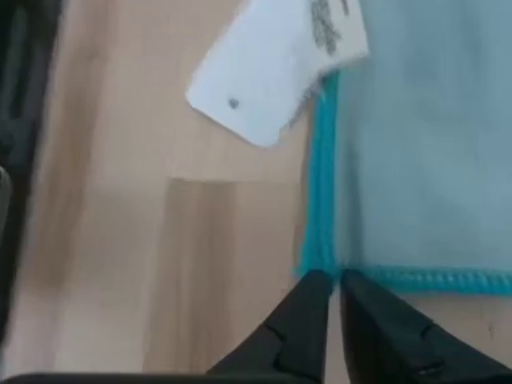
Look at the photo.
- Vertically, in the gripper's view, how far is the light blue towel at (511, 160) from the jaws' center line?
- Shift 2.9 centimetres up to line up.
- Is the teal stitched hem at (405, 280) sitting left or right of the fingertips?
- It's right for the teal stitched hem at (405, 280).
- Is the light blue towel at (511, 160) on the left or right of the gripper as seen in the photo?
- Right, that's it.
